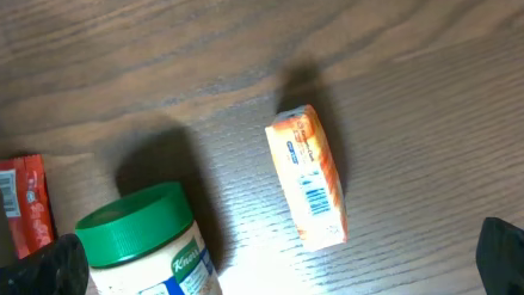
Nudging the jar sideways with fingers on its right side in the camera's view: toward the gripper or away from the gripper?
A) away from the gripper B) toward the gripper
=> A)
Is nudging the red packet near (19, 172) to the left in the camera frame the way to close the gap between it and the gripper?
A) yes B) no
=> B)
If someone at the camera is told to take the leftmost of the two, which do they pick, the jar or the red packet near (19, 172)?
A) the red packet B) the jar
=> A)
